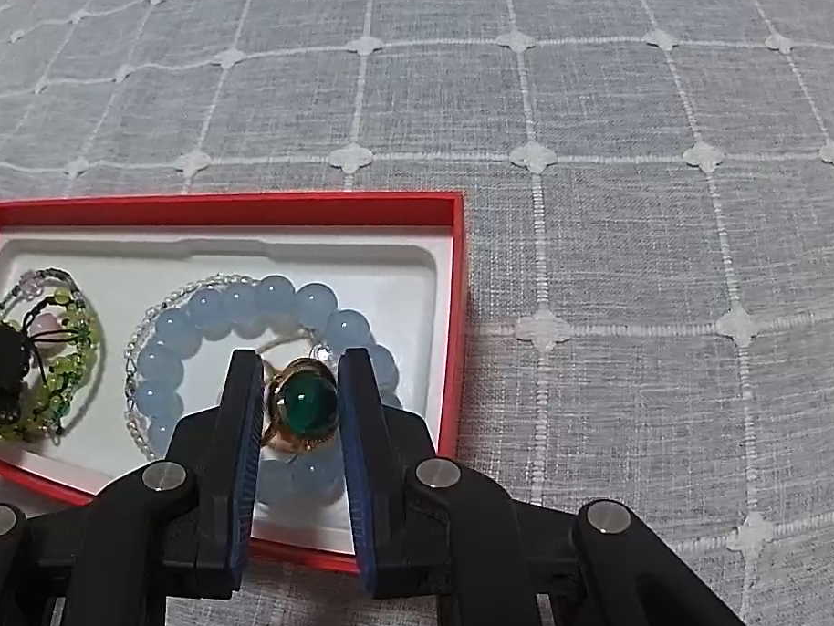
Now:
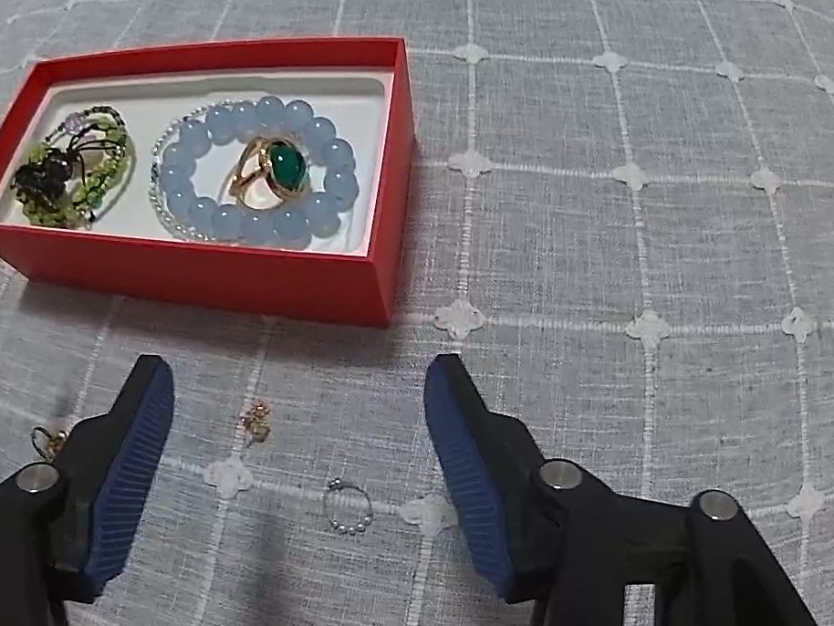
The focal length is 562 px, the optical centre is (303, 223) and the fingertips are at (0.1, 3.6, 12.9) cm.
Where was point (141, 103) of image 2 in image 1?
[111, 264]
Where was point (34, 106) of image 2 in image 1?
out of view
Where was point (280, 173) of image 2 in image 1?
[298, 415]
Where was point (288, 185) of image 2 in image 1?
[310, 431]
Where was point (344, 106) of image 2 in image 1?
[380, 285]
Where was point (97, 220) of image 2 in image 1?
[65, 433]
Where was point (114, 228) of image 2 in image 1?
[86, 453]
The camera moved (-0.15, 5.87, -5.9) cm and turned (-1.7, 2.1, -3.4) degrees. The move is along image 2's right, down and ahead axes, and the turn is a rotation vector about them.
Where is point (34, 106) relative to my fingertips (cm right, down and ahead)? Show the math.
Same point in image 1: out of view, so can't triangulate
Depth by eye: about 25.0 cm
Right of the camera: about -13.3 cm
Down from the camera: about -5.8 cm
From the fingertips = (right, down, depth) - fingertips = (-13.3, -5.8, 25.0) - (0.1, 3.6, 12.9) = (-13.4, -9.4, 12.1) cm
Would the fingertips close on that exact spot? no
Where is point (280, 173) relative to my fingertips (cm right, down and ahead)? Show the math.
Same point in image 1: (298, 415)
Lens distortion: small
Without the rotation = (298, 415) rotated by (1.7, -2.1, 3.4) degrees = (267, 396)
Shift in y = 396 - 173 = 223 px
Pixels from centre = 396 - 223 = 173 px
Depth = (focal length * move down - pixels from centre * move ahead) / shift = (562 * 5.87 - 173 * (-5.9)) / 223 = (3298.94 - (-1020.7)) / 223 = 4319.64 / 223 = 19.4 cm
Right of the camera = (x - centre x) * depth / focal length = (280 - 303) * 19.4 / 562 = -0.8 cm
Down from the camera = (y - centre y) * depth / focal length = (173 - 223) * 19.4 / 562 = -1.7 cm
From the fingertips = (right, down, depth) - fingertips = (-0.8, -1.7, 19.4) - (0.1, 3.6, 12.9) = (-0.9, -5.3, 6.5) cm
Would the fingertips close on that exact spot? no
